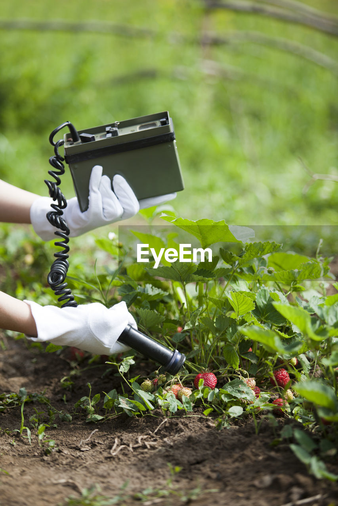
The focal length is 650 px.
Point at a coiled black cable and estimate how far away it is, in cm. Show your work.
Pixel: (60, 221)
Opposite edges: (58, 127), (61, 306)
Span in the image = √((61 − 58)² + (306 − 127)²) = 179 px
Physical span ≈ 27.3 cm
Distance from the camera = focal length × physical span ÷ span in the image = 650 × 27.3 ÷ 179 = 99.1 cm
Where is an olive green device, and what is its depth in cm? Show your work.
Pixel: (126, 156)
Opposite edges: (65, 157), (177, 154)
Span in the image = √((177 − 65)² + (157 − 154)²) = 112 px
Physical span ≈ 16.8 cm
Distance from the camera = focal length × physical span ÷ span in the image = 650 × 16.8 ÷ 112 = 97.5 cm
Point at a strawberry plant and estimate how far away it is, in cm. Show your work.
Pixel: (233, 327)
Opposite edges: (101, 244), (336, 382)
Span in the image = √((336 − 101)² + (382 − 244)²) = 273 px
Physical span ≈ 38.6 cm
Distance from the camera = focal length × physical span ÷ span in the image = 650 × 38.6 ÷ 273 = 91.9 cm
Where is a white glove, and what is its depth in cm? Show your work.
Pixel: (97, 207)
Opposite edges: (31, 221), (175, 193)
Span in the image = √((175 − 31)² + (221 − 193)²) = 147 px
Physical span ≈ 22.7 cm
Distance from the camera = focal length × physical span ÷ span in the image = 650 × 22.7 ÷ 147 = 100.4 cm
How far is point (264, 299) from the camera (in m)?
0.89
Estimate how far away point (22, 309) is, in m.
0.87
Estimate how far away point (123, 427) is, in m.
0.89
